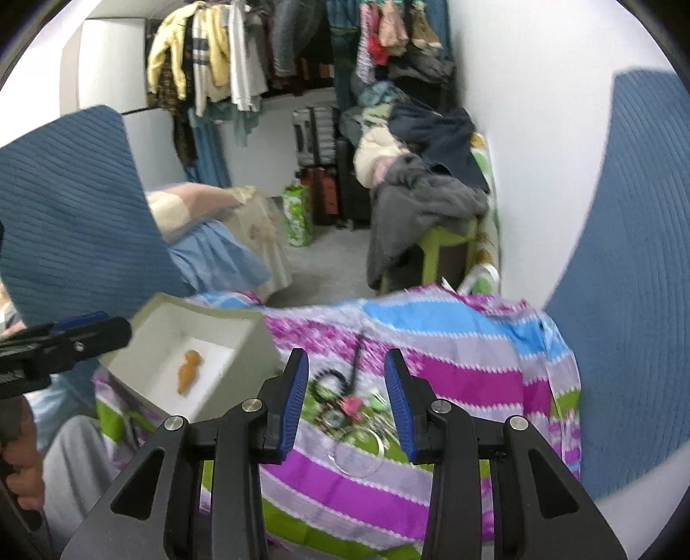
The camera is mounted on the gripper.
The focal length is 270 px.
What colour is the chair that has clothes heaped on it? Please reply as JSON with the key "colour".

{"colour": "green"}

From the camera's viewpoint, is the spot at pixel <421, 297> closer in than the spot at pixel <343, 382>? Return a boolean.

false

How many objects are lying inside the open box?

There is one object inside the open box.

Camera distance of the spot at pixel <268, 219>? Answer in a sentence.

The estimated depth of the spot at pixel <268, 219> from the camera is 92.2 cm.

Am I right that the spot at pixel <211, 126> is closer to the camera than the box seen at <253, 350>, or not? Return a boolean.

false

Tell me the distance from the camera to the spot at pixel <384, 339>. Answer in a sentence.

Along the camera's viewing axis, the spot at pixel <384, 339> is 40.7 cm out.

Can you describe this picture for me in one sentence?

A gripper reaches over a colourful striped cloth holding an open box and a small pile of jewellery-like items, in a cluttered room with hanging clothes and a heap of laundry behind.

